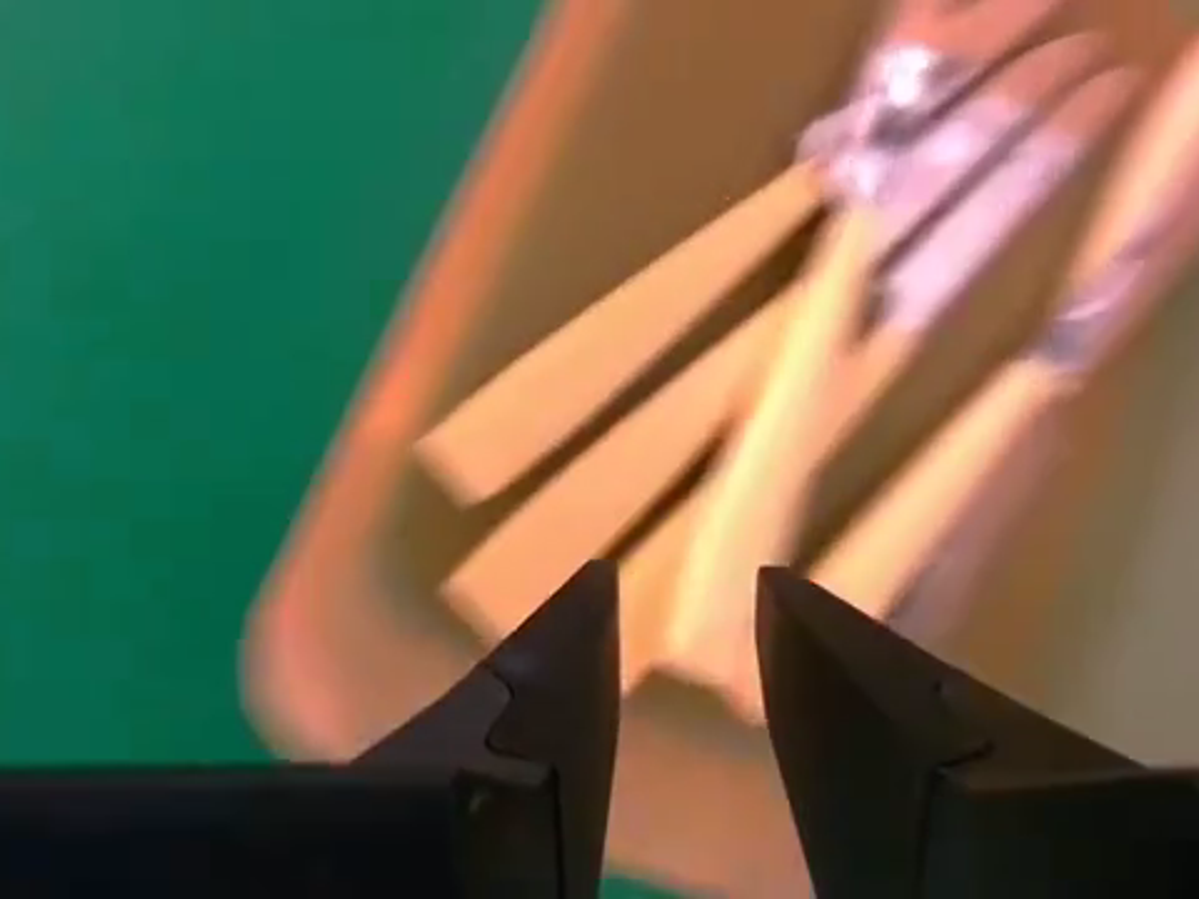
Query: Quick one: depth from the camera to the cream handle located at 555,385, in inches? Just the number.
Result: 7.0
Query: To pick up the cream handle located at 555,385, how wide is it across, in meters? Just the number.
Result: 0.018
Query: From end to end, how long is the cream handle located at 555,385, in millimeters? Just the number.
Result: 114
